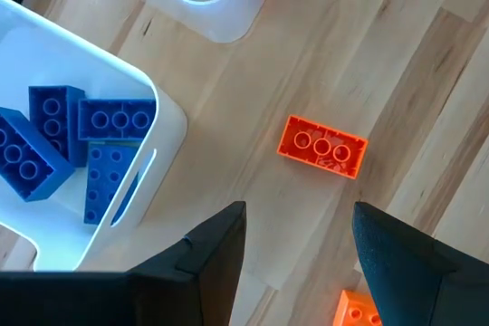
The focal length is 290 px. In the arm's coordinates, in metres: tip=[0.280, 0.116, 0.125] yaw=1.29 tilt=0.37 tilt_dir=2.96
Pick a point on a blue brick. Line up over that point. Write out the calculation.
Blue brick: pixel (113, 119)
Spot straight below the gripper: (296, 192)
Error right in the image ≈ -0.142 m
Error up in the image ≈ 0.058 m
Image right, in the arm's axes = (cos(yaw), sin(yaw)) = (cos(1.29), sin(1.29)) = (0.277, 0.961)
Image up, in the arm's axes = (-sin(yaw), cos(yaw)) = (-0.961, 0.277)
Move = error right × image right + error up × image up = -0.142 × (0.277, 0.961) + 0.058 × (-0.961, 0.277) = (-0.095, -0.120) m
Target = tip + move = (0.280, 0.116) + (-0.095, -0.120) = (0.185, -0.004) m
Distance to move = √((-0.095)² + (-0.120)²) = 0.153 m
Lined up to begin with (within 0.02 m)? 0.153 ≥ 0.02, so no
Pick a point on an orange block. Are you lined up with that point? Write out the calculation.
Orange block: pixel (314, 144)
Spot straight below the gripper: (296, 192)
Error right in the image ≈ 0.014 m
Error up in the image ≈ 0.039 m
Image right, in the arm's axes = (cos(yaw), sin(yaw)) = (cos(1.29), sin(1.29)) = (0.277, 0.961)
Image up, in the arm's axes = (-sin(yaw), cos(yaw)) = (-0.961, 0.277)
Move = error right × image right + error up × image up = 0.014 × (0.277, 0.961) + 0.039 × (-0.961, 0.277) = (-0.034, 0.024) m
Target = tip + move = (0.280, 0.116) + (-0.034, 0.024) = (0.246, 0.140) m
Distance to move = √((-0.034)² + 0.024²) = 0.042 m
Lined up (within 0.02 m)? 0.042 ≥ 0.02, so no
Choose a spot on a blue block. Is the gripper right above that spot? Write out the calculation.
Blue block: pixel (52, 99)
Spot straight below the gripper: (296, 192)
Error right in the image ≈ -0.189 m
Error up in the image ≈ 0.074 m
Image right, in the arm's axes = (cos(yaw), sin(yaw)) = (cos(1.29), sin(1.29)) = (0.277, 0.961)
Image up, in the arm's axes = (-sin(yaw), cos(yaw)) = (-0.961, 0.277)
Move = error right × image right + error up × image up = -0.189 × (0.277, 0.961) + 0.074 × (-0.961, 0.277) = (-0.123, -0.161) m
Target = tip + move = (0.280, 0.116) + (-0.123, -0.161) = (0.157, -0.045) m
Distance to move = √((-0.123)² + (-0.161)²) = 0.203 m
Lined up (within 0.02 m)? 0.203 ≥ 0.02, so no
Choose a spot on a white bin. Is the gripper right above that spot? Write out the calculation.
White bin: pixel (36, 54)
Spot straight below the gripper: (296, 192)
Error right in the image ≈ -0.222 m
Error up in the image ≈ 0.118 m
Image right, in the arm's axes = (cos(yaw), sin(yaw)) = (cos(1.29), sin(1.29)) = (0.277, 0.961)
Image up, in the arm's axes = (-sin(yaw), cos(yaw)) = (-0.961, 0.277)
Move = error right × image right + error up × image up = -0.222 × (0.277, 0.961) + 0.118 × (-0.961, 0.277) = (-0.175, -0.181) m
Target = tip + move = (0.280, 0.116) + (-0.175, -0.181) = (0.105, -0.065) m
Distance to move = √((-0.175)² + (-0.181)²) = 0.252 m
Lined up (within 0.02 m)? 0.252 ≥ 0.02, so no
